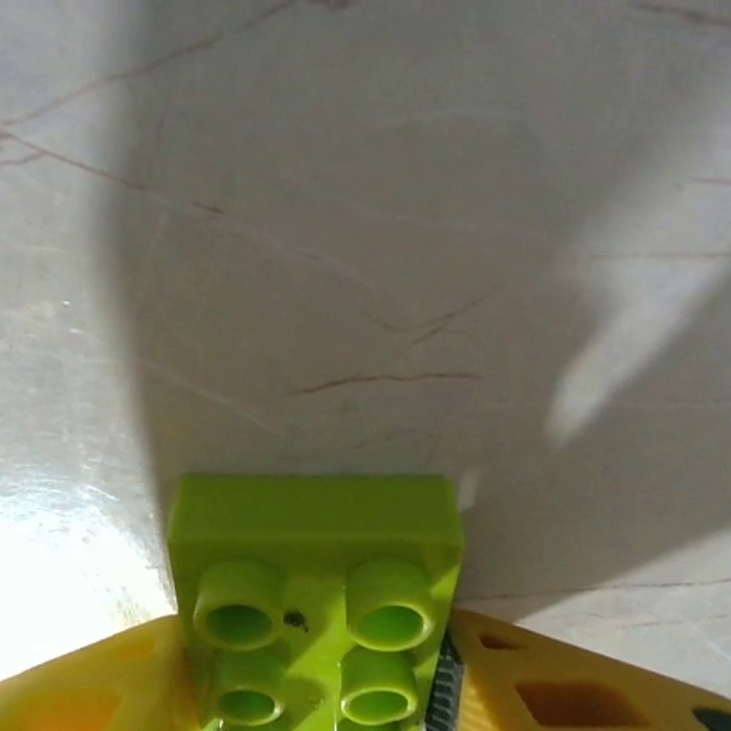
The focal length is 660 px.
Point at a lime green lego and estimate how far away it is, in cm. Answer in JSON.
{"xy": [315, 581], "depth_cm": 7.2}
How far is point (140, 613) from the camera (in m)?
0.090
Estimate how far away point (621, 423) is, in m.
0.071
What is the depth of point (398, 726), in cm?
8.7
